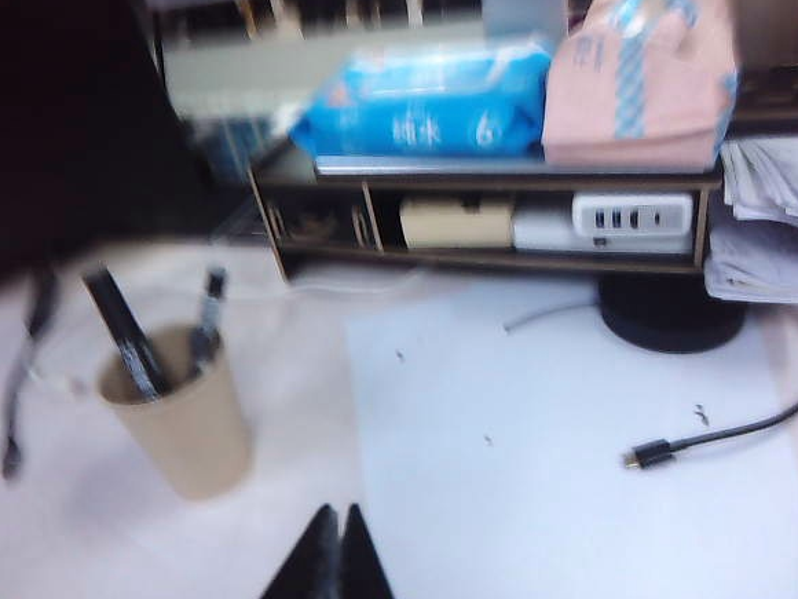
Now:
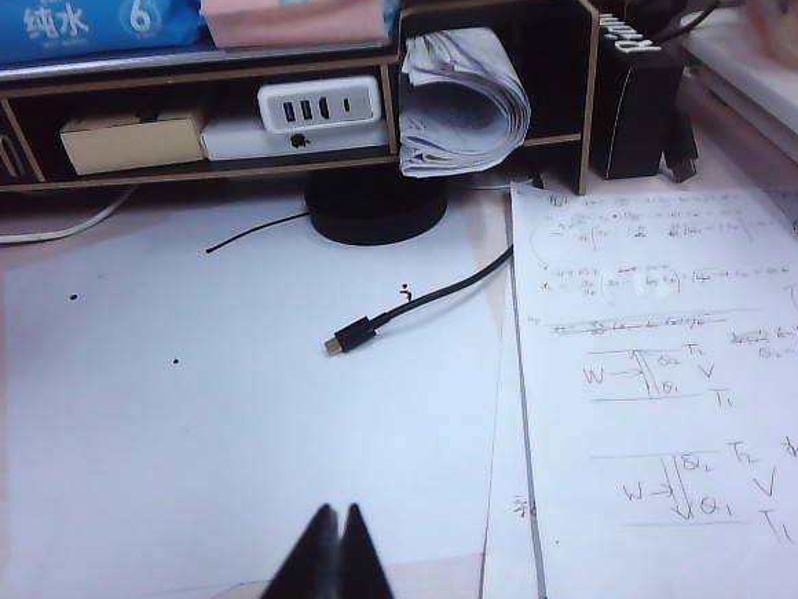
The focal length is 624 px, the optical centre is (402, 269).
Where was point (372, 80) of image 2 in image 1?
[688, 200]
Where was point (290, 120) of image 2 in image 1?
[599, 226]
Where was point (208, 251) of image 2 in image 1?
[507, 329]
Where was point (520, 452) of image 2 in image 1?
out of view
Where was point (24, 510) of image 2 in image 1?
[380, 548]
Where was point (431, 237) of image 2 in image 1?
[727, 353]
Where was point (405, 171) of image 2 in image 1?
[711, 291]
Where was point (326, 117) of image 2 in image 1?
[635, 227]
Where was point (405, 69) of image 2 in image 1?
[728, 200]
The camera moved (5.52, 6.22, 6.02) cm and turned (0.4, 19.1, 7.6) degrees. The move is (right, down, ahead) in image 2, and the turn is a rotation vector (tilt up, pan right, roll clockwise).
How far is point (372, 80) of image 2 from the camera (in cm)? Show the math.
Match in image 1: (688, 200)
Lens distortion: small
Without the rotation = (688, 200) rotated by (-0.4, -19.1, -7.6) degrees = (453, 189)
Parallax in y = 189 − 80 = 109 px
Pixels from centre = 189 − 269 = -80 px
Depth = (focal length × move down − pixels from centre × move ahead) / parallax = (624 × 6.22 − (-80) × 6.02) / 109 = (3881.28 − (-481.6)) / 109 = 4362.88 / 109 = 40.0 cm
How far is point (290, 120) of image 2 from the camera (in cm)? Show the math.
Match in image 1: (599, 226)
Lens distortion: small
Without the rotation = (599, 226) rotated by (-0.4, -19.1, -7.6) degrees = (379, 221)
Parallax in y = 221 − 120 = 101 px
Pixels from centre = 221 − 269 = -48 px
Depth = (focal length × move down − pixels from centre × move ahead) / parallax = (624 × 6.22 − (-48) × 6.02) / 101 = (3881.28 − (-288.96)) / 101 = 4170.24 / 101 = 41.3 cm
